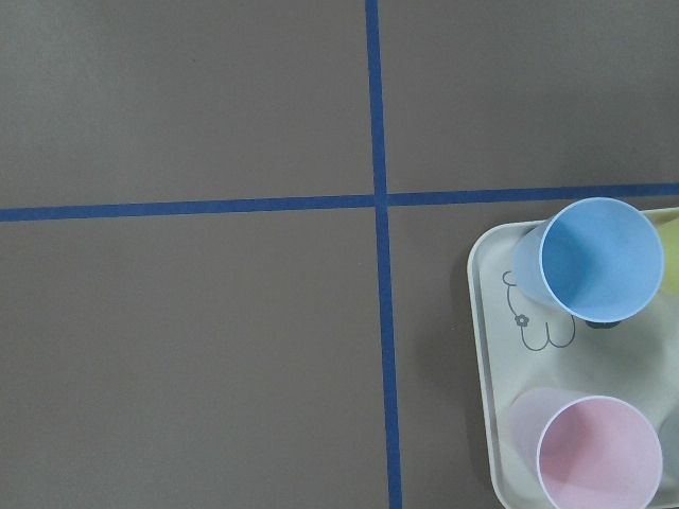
Distance of point (361, 32) from the lens?
1) 0.228 m
2) 0.396 m
Answer:
2)
depth from camera for point (536, 301)
1) 0.192 m
2) 0.377 m
3) 0.269 m
4) 0.137 m
Answer:
2)
I'd like the distance from the camera to point (107, 303).
1) 0.378 m
2) 0.267 m
Answer:
1)
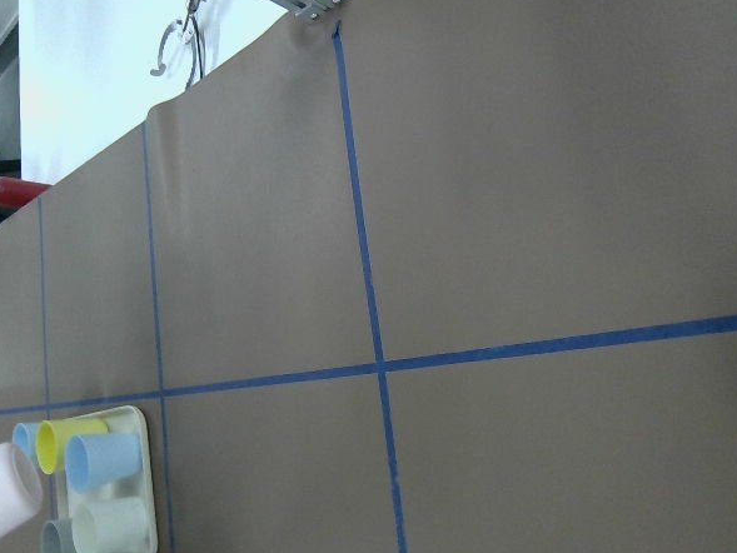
Distance of point (284, 395) from the lens?
1) 0.968 m
2) 0.425 m
3) 0.282 m
4) 0.642 m
Answer:
4)
depth from camera for point (471, 124)
1) 0.498 m
2) 1.029 m
Answer:
1)
I'd like the distance from the camera to point (618, 116).
1) 0.203 m
2) 0.416 m
Answer:
2)
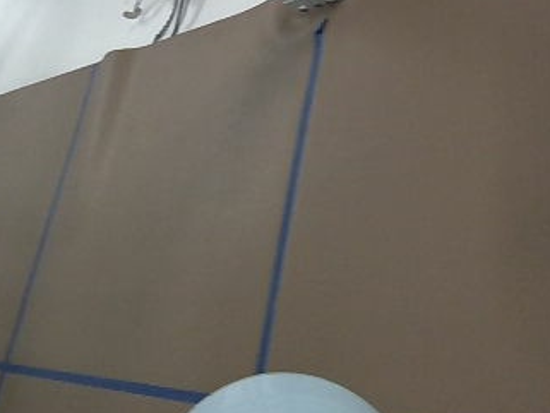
Distance of point (331, 112) from the lens?
1) 0.701 m
2) 1.096 m
Answer:
1)
depth from camera for point (482, 29)
1) 0.335 m
2) 1.143 m
3) 0.619 m
4) 0.182 m
Answer:
3)
I'd like the distance from the camera to point (422, 276).
1) 1.187 m
2) 0.583 m
Answer:
2)
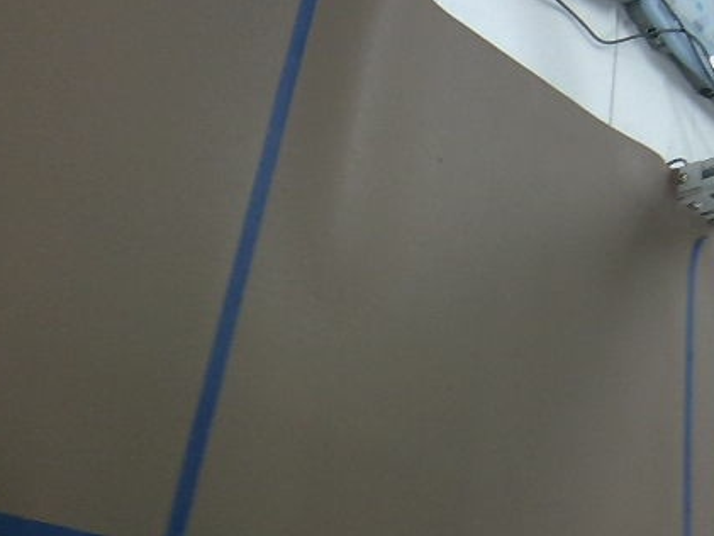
Distance of point (702, 255) from the lens?
1) 0.479 m
2) 0.330 m
3) 0.695 m
Answer:
3)
depth from camera for point (114, 240)
1) 0.386 m
2) 0.735 m
Answer:
1)
I'd like the distance from the camera to point (175, 506).
1) 0.372 m
2) 0.092 m
3) 0.185 m
4) 0.749 m
Answer:
1)
